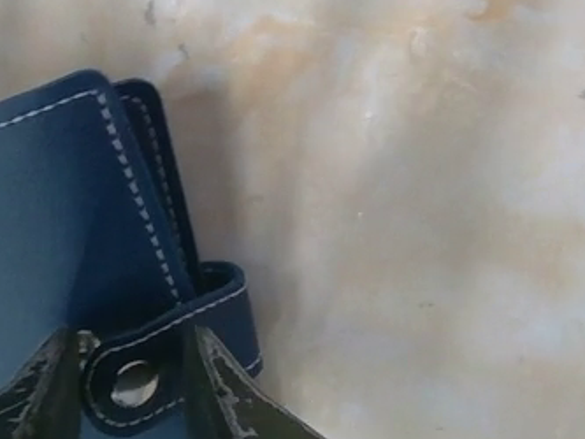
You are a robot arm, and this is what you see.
### Looking at this photo, what's the depth of the spot at pixel x=115, y=331?
14.6 centimeters

### How far are the spot at pixel x=267, y=378 and the spot at pixel x=115, y=331 from each other?
4.1 centimeters

### Can you measure the spot at pixel x=306, y=436 to the spot at pixel x=288, y=250?
7.4 centimeters

### Can you tell how far the spot at pixel x=459, y=13 is from the camera?
14.7 centimeters

### At what distance from the camera does the spot at pixel x=267, y=378 appear?
17.2 centimeters

